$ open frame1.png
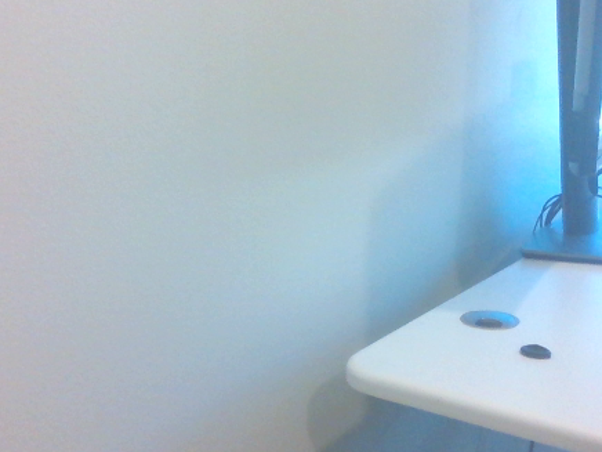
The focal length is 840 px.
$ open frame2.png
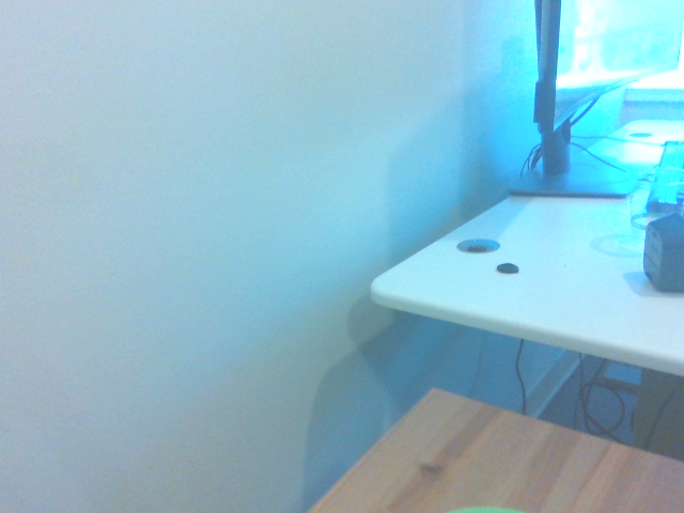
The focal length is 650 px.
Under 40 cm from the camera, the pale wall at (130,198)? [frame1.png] No
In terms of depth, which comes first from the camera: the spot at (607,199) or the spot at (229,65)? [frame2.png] The spot at (229,65) is closer.
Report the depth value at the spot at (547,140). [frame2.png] 132.2 cm from the camera.
